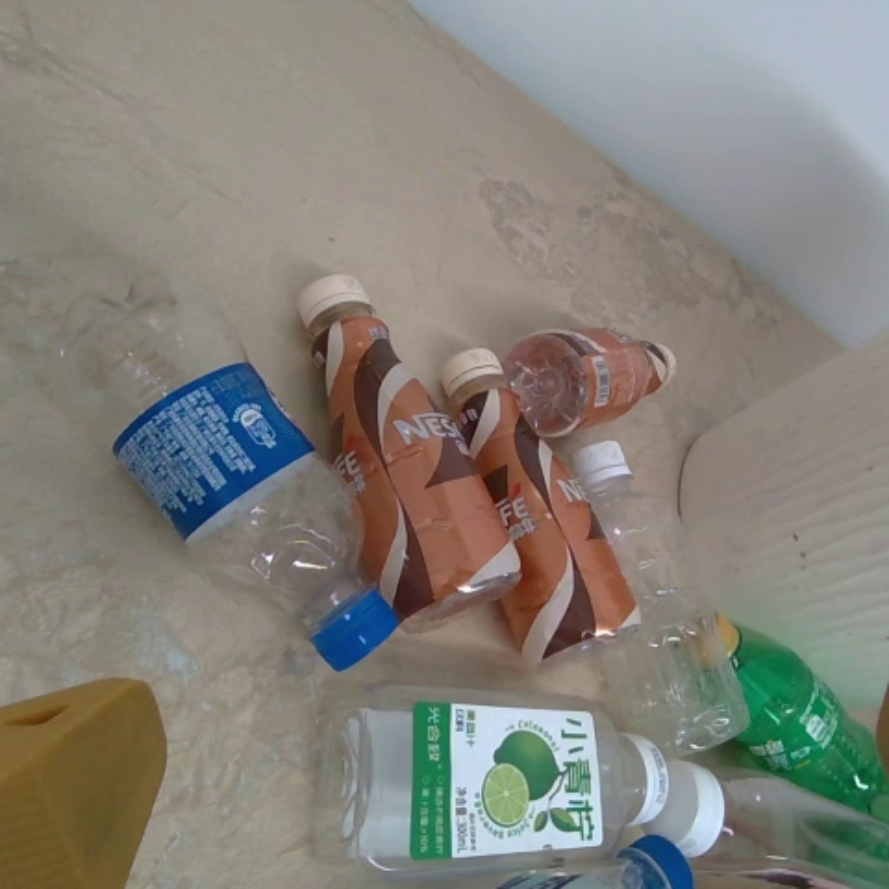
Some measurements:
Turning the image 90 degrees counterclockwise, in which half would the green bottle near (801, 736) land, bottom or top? Top.
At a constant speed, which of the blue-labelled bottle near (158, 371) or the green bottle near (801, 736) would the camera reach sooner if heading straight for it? The blue-labelled bottle.
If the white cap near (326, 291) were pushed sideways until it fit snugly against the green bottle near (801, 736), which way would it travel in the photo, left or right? Right.
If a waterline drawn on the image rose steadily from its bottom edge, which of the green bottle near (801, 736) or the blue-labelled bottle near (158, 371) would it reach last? The blue-labelled bottle.
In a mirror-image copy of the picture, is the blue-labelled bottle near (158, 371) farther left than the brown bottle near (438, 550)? No.
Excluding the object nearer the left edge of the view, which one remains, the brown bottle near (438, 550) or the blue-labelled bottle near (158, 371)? The brown bottle.
